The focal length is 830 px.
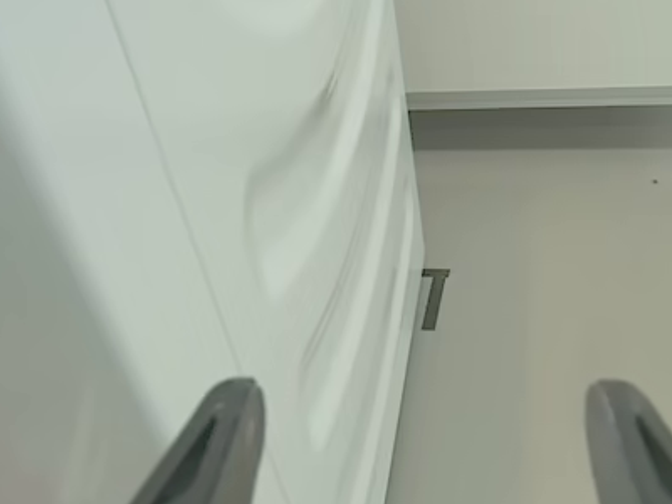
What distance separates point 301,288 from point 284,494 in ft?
0.32

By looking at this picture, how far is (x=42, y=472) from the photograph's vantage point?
0.27 metres

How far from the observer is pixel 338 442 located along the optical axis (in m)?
0.45

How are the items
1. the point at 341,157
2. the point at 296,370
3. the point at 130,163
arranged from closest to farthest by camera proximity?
the point at 130,163 < the point at 296,370 < the point at 341,157

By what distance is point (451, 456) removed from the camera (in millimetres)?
616

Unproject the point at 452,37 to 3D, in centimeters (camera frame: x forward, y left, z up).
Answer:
(85.5, -11.2, 21.0)

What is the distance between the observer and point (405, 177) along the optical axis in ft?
2.31

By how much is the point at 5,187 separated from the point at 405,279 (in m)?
0.50

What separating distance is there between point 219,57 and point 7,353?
13.0cm

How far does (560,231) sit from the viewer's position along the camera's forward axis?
83.7cm

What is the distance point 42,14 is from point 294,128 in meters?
0.20

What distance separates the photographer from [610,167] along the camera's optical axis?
0.92 metres

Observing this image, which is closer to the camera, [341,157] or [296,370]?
[296,370]

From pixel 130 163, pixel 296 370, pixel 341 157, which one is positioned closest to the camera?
pixel 130 163

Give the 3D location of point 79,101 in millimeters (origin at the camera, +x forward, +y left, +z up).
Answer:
(216, 64, 36)

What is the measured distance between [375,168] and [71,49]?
1.236 feet

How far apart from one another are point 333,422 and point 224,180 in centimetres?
17.4

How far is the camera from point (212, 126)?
0.974 ft

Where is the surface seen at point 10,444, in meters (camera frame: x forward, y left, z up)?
(0.262, 0.105, -0.061)

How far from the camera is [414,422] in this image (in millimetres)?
652

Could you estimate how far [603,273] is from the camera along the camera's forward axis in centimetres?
77.0
